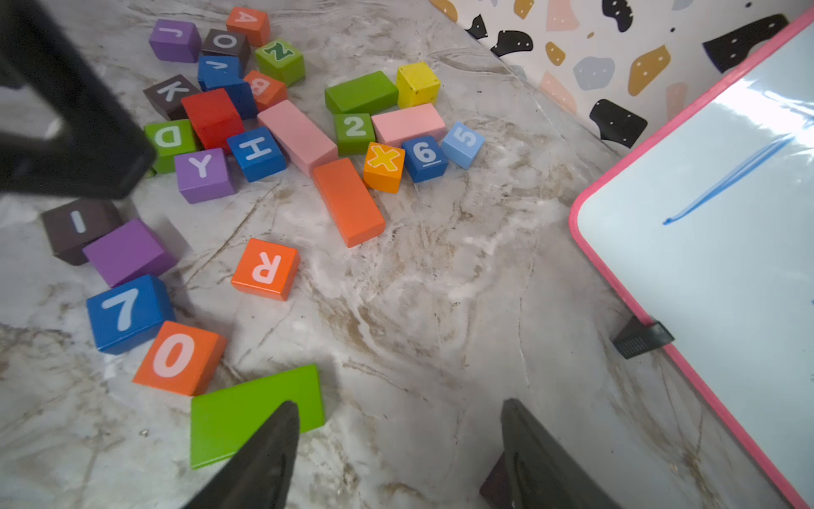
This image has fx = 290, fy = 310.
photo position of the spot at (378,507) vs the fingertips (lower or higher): lower
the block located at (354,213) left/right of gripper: left
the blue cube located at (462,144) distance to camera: 0.244 metres
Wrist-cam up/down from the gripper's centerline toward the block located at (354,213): up
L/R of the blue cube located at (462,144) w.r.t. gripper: right
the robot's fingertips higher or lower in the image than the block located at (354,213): lower
